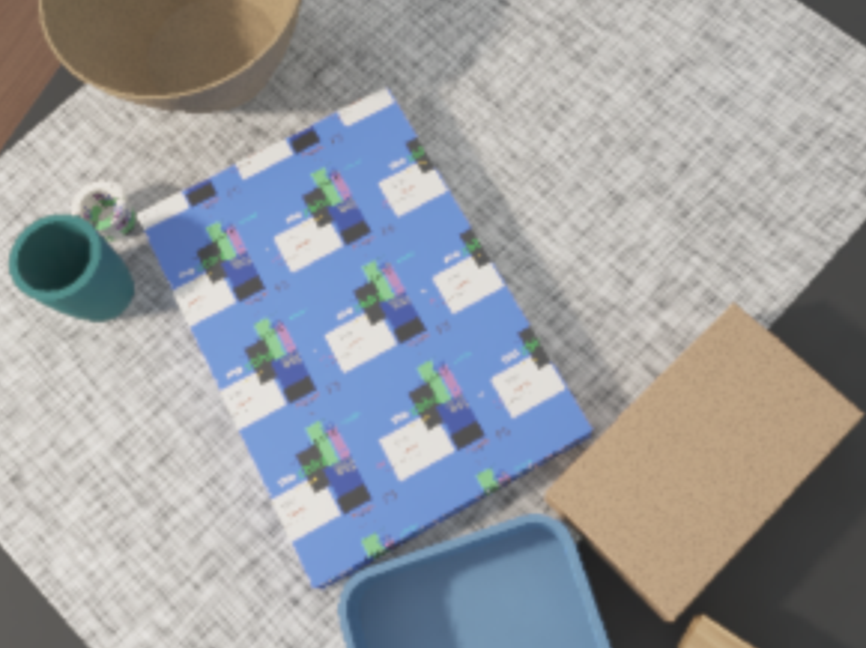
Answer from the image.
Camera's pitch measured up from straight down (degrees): 20
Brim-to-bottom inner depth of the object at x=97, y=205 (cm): 2
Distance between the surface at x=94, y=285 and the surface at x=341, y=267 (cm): 14
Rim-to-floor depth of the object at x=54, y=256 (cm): 6
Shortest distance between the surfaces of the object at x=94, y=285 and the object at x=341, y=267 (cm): 2
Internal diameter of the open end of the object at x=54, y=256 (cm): 4
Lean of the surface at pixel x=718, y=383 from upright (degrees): 90
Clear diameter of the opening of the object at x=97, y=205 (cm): 2
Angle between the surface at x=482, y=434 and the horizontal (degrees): 0
